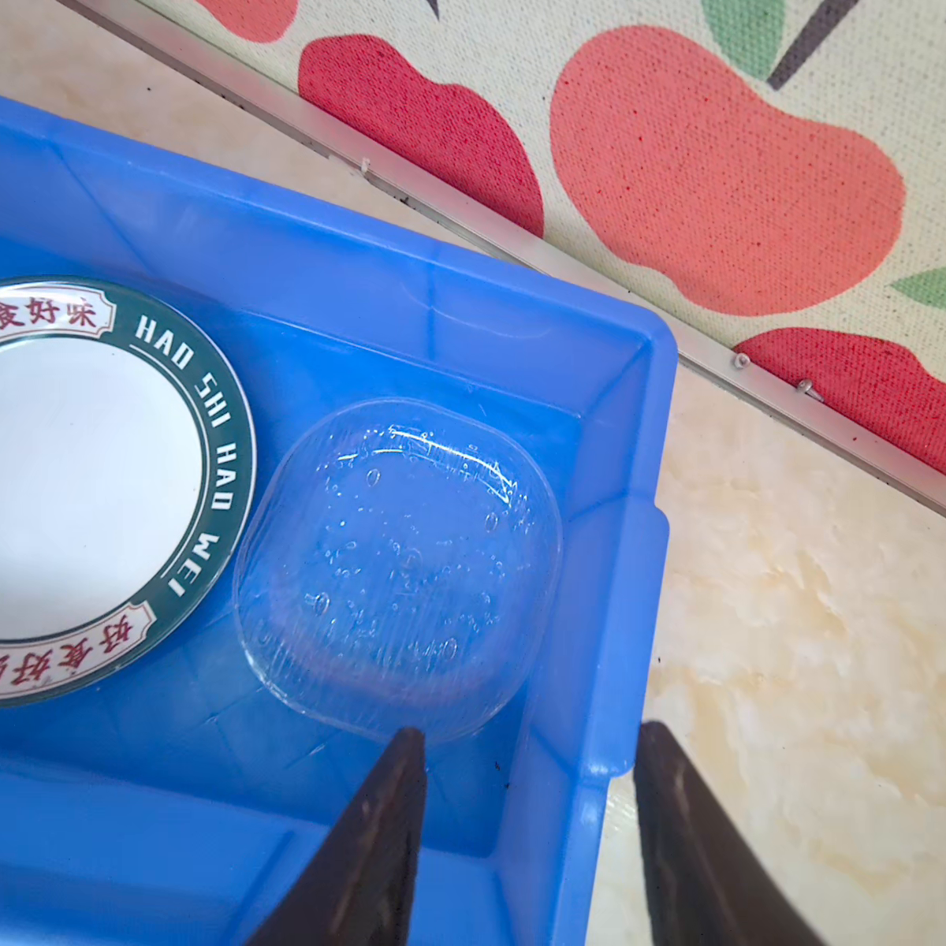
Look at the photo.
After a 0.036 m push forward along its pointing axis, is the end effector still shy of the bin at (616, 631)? Yes.
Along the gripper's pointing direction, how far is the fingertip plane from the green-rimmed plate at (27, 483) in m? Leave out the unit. 0.153
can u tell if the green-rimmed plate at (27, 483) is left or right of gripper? left
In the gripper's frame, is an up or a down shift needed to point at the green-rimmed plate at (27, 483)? down
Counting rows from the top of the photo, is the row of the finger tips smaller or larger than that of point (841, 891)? Smaller.
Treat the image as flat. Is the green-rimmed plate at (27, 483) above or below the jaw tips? Above.
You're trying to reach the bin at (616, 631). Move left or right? right
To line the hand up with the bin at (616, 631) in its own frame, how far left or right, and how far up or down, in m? 0.033 right and 0.052 down
